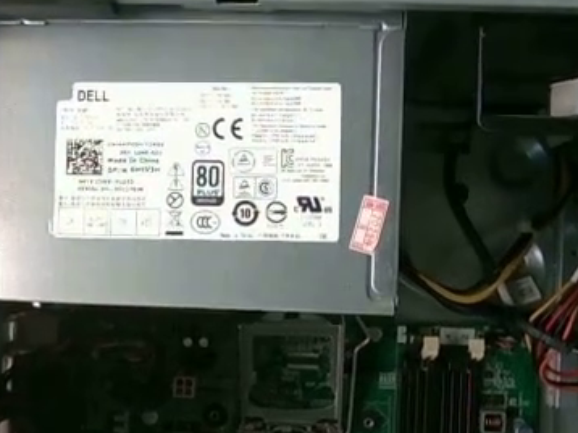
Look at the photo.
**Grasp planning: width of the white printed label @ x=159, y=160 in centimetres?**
4.1 centimeters

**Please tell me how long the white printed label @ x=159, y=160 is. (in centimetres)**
7.7 centimeters

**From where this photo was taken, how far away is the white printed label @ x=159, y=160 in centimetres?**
17.3 centimeters

